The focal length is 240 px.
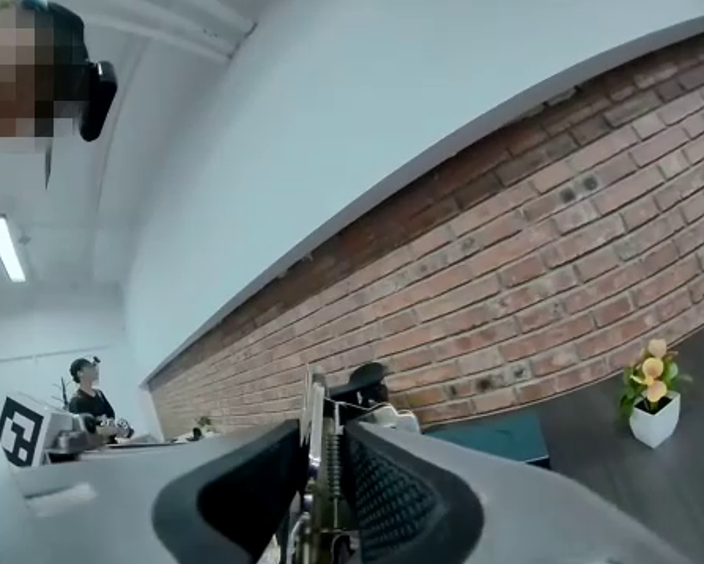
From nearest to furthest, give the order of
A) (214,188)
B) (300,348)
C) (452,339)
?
(452,339) → (300,348) → (214,188)

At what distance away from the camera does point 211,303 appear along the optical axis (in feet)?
3.408

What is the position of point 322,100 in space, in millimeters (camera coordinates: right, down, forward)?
(-82, -592, 684)

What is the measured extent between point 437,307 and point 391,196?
0.355m

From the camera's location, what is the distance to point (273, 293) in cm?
98.7

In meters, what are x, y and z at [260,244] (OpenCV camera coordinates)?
(-0.329, -0.140, 0.831)

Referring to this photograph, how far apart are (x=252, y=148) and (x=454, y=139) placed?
0.750m

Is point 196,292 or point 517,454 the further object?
point 196,292

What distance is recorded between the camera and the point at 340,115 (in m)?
0.648

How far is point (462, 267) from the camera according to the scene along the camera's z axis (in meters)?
0.618

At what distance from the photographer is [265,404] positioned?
1.029 m

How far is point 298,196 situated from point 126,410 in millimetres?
3682

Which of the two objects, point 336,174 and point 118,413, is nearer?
point 336,174

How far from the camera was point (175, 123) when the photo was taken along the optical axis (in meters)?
1.397

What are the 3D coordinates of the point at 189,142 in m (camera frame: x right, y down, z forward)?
(-1.000, -0.921, 1.227)

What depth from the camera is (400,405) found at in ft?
2.269

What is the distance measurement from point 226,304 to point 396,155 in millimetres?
885

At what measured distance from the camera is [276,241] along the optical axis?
2.582 ft

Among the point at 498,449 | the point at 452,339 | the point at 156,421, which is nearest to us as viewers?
the point at 498,449

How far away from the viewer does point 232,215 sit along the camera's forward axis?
0.933 metres

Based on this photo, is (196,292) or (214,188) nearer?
(214,188)

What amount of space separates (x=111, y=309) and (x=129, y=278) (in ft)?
3.208

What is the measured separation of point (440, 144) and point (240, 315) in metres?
1.094
